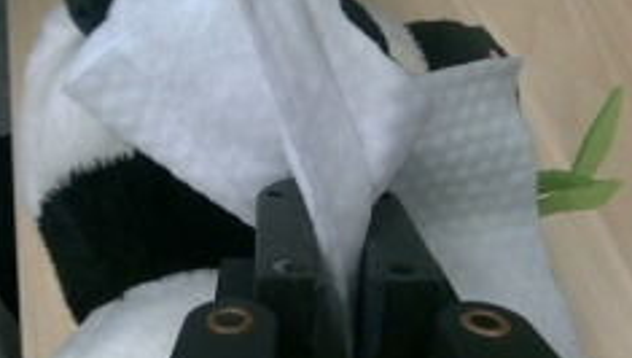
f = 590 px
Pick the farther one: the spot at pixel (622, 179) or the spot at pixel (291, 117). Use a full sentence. Between the spot at pixel (622, 179) and the spot at pixel (291, 117), the greater distance from the camera belongs to the spot at pixel (622, 179).
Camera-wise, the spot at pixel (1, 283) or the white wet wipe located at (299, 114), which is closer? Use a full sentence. In this photo, of the spot at pixel (1, 283) and the white wet wipe located at (299, 114), the one closer to the camera is the white wet wipe located at (299, 114).
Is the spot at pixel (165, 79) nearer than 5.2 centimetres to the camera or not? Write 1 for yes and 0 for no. 0
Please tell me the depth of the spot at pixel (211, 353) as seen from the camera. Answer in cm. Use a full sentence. The spot at pixel (211, 353) is at a depth of 6.3 centimetres.
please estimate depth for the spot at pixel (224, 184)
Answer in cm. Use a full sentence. In this image, the depth of the spot at pixel (224, 184) is roughly 11.3 centimetres.
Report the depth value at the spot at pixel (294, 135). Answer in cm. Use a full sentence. Along the camera's viewing axis, the spot at pixel (294, 135) is 8.9 centimetres out.
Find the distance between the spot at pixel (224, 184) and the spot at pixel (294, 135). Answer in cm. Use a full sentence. Measured in 3D, the distance from the spot at pixel (224, 184) to the spot at pixel (294, 135) is 2.9 centimetres.
